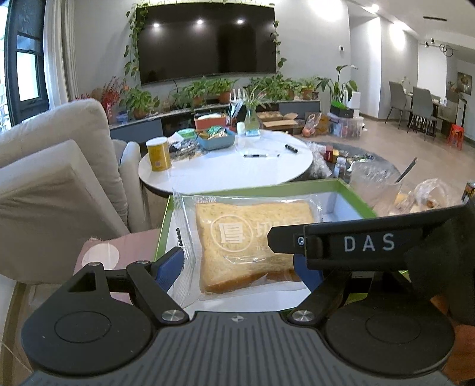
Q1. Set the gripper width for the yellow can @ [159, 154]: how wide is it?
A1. Roughly 82 millimeters.

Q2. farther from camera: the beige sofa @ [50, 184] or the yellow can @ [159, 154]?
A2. The yellow can is farther.

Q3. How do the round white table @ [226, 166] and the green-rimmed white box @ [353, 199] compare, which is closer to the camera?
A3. The green-rimmed white box is closest.

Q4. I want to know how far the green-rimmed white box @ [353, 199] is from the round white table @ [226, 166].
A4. 580 millimeters

